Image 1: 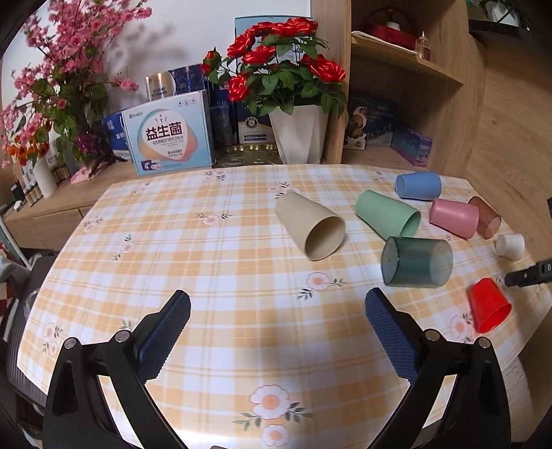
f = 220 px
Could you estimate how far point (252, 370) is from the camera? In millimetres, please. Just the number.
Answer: 188
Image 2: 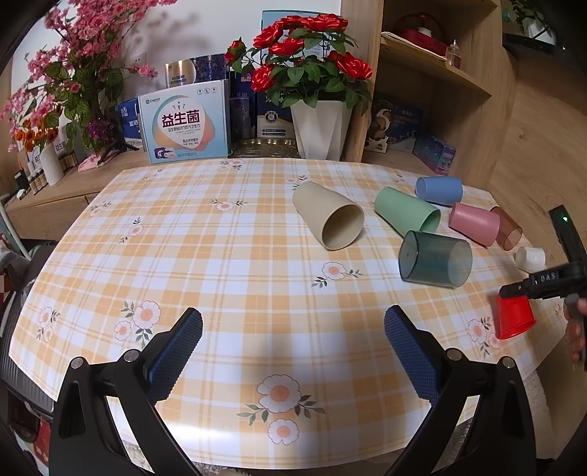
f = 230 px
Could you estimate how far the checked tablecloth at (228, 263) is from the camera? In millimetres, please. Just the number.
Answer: 285
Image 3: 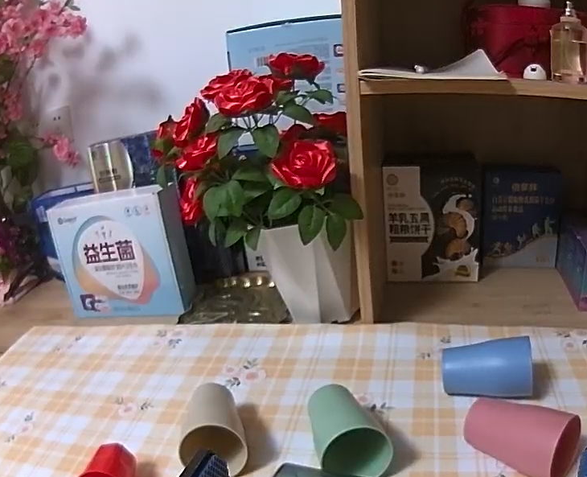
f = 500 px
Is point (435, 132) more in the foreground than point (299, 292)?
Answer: No
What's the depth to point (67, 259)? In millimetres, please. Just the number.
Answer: 941
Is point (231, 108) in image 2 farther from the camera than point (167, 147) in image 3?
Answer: No
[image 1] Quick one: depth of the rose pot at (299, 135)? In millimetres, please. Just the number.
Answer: 523
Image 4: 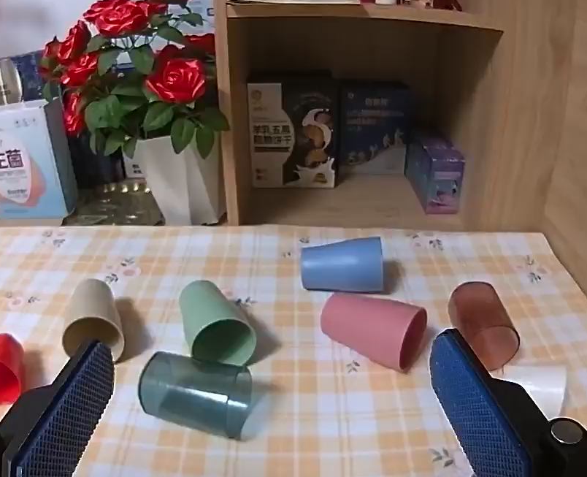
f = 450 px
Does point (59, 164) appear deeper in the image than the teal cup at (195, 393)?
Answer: Yes
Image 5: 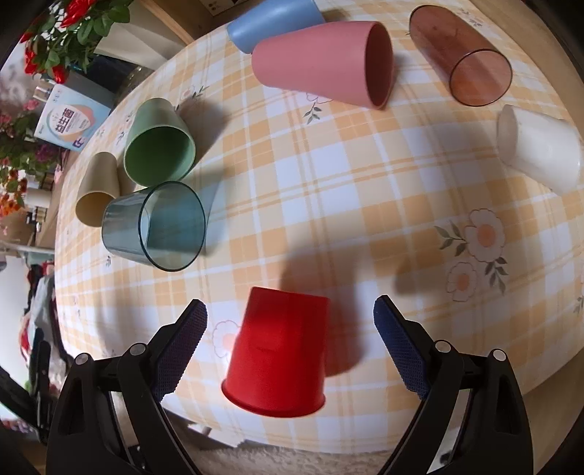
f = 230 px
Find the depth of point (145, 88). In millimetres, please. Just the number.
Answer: 305
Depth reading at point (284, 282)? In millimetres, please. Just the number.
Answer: 161
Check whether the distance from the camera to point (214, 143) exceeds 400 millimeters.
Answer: No
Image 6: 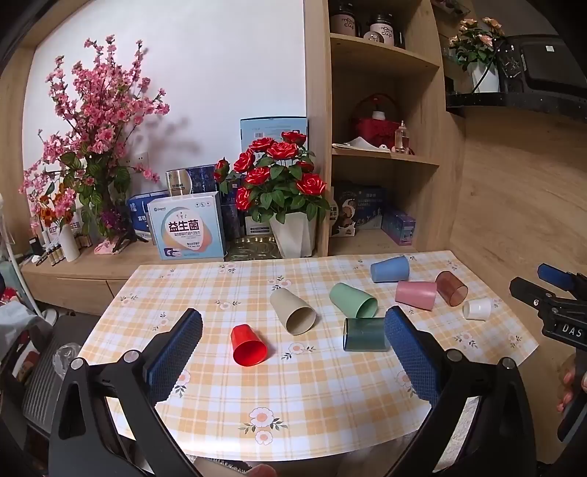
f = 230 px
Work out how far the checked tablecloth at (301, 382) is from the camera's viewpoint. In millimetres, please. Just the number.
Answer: 351
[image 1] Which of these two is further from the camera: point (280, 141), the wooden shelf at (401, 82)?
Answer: wooden shelf at (401, 82)
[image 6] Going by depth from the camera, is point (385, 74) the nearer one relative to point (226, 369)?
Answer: No
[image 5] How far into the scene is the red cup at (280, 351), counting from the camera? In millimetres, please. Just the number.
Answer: 102
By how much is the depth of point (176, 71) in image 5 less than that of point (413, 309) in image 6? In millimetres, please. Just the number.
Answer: 237
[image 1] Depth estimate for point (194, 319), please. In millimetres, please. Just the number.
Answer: 234
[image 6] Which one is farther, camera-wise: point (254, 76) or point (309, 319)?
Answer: point (254, 76)
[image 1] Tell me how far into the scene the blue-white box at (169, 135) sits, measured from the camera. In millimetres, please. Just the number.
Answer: 552
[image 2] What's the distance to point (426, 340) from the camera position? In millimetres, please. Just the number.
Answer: 76
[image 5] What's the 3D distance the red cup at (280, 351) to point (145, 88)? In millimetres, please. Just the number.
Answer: 503
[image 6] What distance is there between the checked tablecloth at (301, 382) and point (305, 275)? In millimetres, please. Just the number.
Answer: 355
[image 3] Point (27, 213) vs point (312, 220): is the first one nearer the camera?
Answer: No
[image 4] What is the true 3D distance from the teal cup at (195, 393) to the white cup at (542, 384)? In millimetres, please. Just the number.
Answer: 329
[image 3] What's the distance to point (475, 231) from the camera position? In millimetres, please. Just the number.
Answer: 853
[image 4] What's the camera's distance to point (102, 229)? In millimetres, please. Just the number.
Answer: 742
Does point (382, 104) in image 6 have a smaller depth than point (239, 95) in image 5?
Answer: No
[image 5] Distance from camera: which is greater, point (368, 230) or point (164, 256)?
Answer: point (164, 256)
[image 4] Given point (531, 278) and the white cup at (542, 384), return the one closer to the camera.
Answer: white cup at (542, 384)
